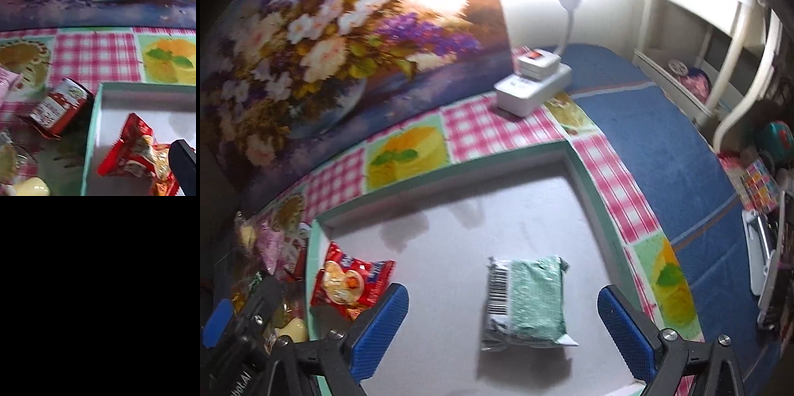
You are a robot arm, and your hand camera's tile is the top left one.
**Could you work out the distance between the yellow roll seen at (31,194) and the red snack packet seen at (137,155)? (in centimetres) Digits only.**
10.4

**What's the camera depth reading for the yellow roll seen at (31,194)? (in centimetres) Digits only.**
17.7

